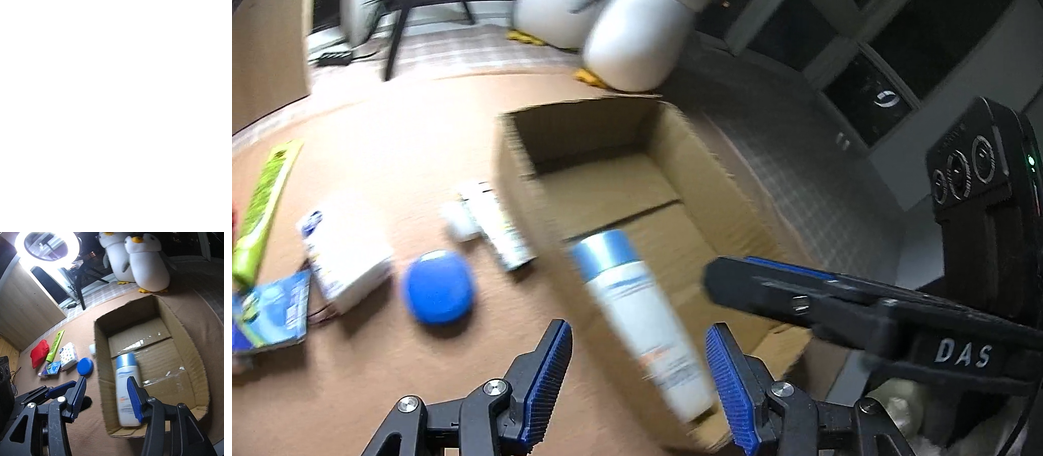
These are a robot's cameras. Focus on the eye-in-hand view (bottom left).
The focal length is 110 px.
| the spot at 85,324 distance from lens | 0.388 metres. |
| the long lime-green tube seen at 55,346 distance from viewpoint | 0.393 metres. |
| true distance the brown floor mat seen at 74,435 to the long lime-green tube seen at 55,346 | 0.338 metres. |
| the spot at 64,333 range from camera | 0.425 metres. |
| the open brown cardboard box seen at 101,387 distance from lens | 0.178 metres. |
| farthest of the blue printed sachet seen at 52,368 and the pale blue cap seen at 126,360 | The blue printed sachet. |
| larger camera distance the red fabric pouch seen at 39,353 or the round blue lidded tin seen at 84,366 | The red fabric pouch. |
| depth reading for the brown floor mat seen at 74,435 | 0.197 metres. |
